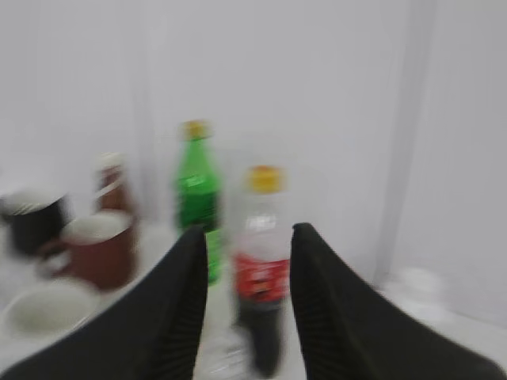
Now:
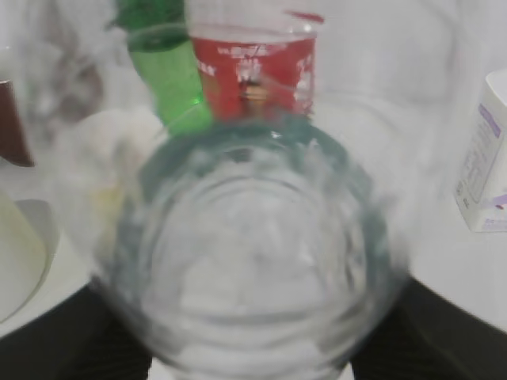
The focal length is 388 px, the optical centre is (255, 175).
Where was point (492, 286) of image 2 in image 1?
out of view
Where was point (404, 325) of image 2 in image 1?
on the gripper
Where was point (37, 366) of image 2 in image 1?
on the gripper
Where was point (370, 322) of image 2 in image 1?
on the gripper
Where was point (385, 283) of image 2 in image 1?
on the gripper
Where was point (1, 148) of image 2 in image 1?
[84, 269]
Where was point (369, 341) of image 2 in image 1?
on the gripper
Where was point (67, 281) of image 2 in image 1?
hidden
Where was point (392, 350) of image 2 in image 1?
on the gripper
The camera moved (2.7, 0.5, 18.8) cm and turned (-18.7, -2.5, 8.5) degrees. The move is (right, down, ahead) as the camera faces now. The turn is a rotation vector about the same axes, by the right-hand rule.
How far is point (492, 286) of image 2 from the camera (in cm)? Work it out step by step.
In image 1: out of view, so can't triangulate
Estimated depth ≈ 23.2 cm
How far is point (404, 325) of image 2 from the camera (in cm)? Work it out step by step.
In image 1: it moves with the camera, so can't triangulate
Estimated depth ≈ 6.9 cm
